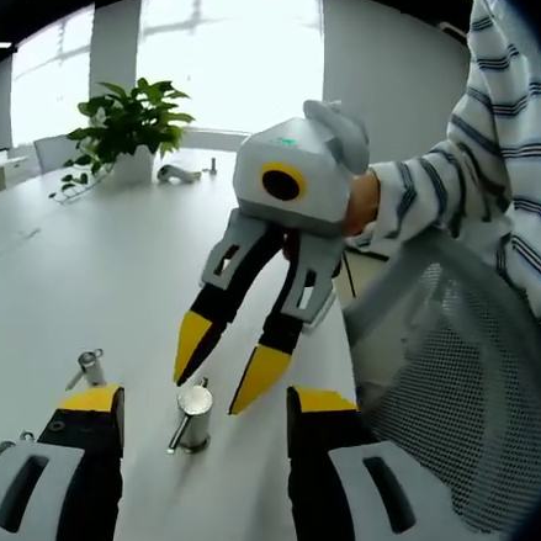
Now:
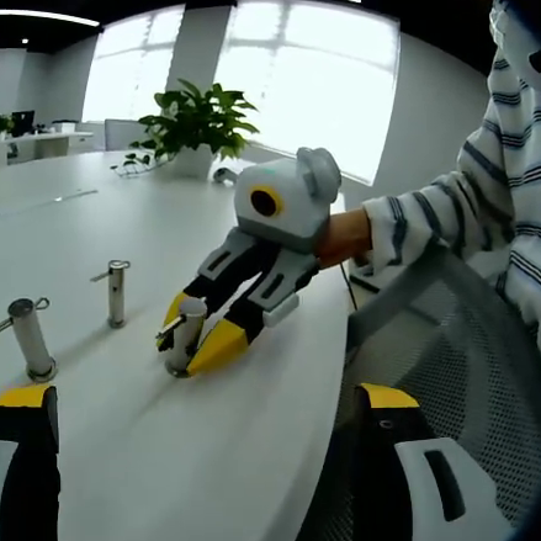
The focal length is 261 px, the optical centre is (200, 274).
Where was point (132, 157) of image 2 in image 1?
[69, 179]
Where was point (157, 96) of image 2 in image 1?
[81, 106]
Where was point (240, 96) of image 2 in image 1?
[169, 86]
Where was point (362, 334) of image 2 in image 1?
[363, 327]
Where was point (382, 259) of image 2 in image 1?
moved
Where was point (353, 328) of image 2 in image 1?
[352, 322]
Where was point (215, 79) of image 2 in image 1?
[137, 74]
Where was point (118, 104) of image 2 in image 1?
[45, 119]
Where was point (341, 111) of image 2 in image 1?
[272, 78]
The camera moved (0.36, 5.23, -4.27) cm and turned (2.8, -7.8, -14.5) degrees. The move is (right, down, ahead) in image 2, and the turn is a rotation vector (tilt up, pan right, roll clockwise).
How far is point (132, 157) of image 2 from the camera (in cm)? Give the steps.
Match in image 1: (69, 179)
Lens distortion: too large to triangulate
Estimated depth ≈ 72.8 cm
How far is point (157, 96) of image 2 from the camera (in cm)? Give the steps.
Match in image 1: (81, 106)
Lens distortion: too large to triangulate
Estimated depth ≈ 77.2 cm
